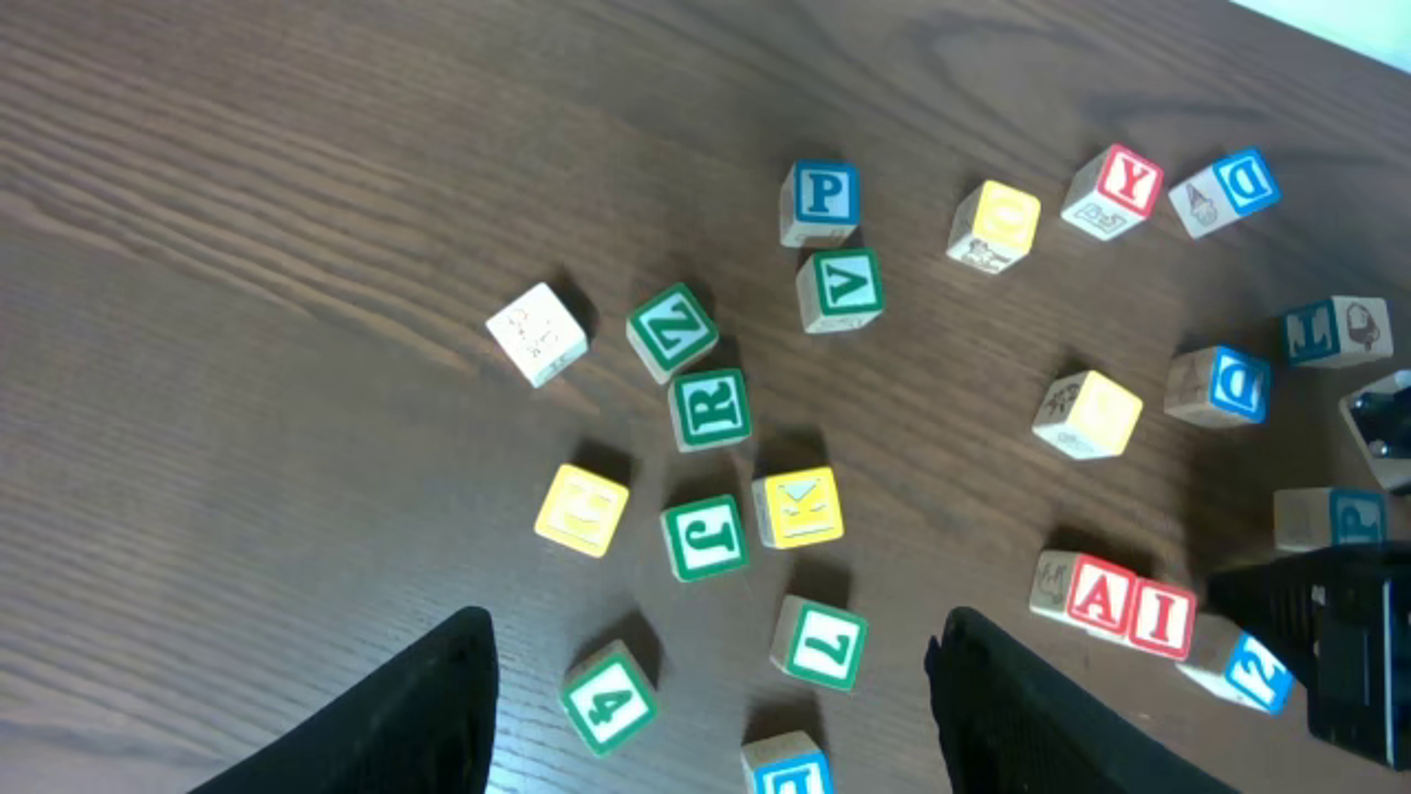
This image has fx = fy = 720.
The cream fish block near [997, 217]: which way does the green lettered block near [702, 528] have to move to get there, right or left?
right
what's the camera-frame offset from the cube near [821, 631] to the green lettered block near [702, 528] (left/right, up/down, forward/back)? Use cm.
4.9 centimetres to the left / 4.3 centimetres up / 0.1 centimetres forward
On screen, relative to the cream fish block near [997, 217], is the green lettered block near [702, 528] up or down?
down
